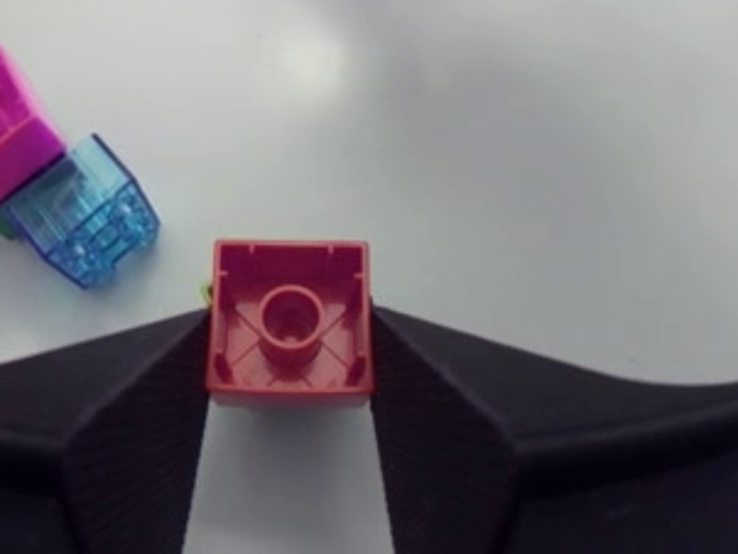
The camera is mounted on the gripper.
1. Tell me the distance from the viewpoint to the red brick at (290, 319). No need to be exact.
About 117 mm.
2. What's the distance from my viewpoint to the spot at (638, 138)? No need to be exact.
About 188 mm.
3. how far away is the spot at (734, 226) from the camera in this shot
No need to be exact.
About 184 mm.
